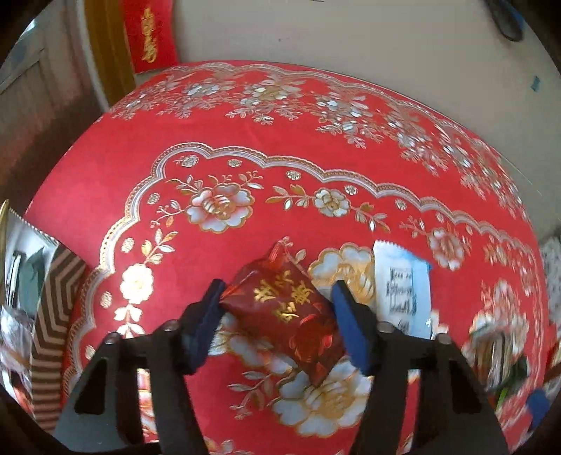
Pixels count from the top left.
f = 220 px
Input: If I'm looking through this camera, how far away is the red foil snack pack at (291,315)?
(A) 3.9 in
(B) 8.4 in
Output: A
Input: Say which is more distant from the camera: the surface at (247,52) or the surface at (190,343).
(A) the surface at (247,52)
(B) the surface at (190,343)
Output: A
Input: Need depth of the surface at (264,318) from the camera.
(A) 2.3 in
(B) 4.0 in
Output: B
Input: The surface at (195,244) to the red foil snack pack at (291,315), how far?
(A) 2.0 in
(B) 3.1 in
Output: B
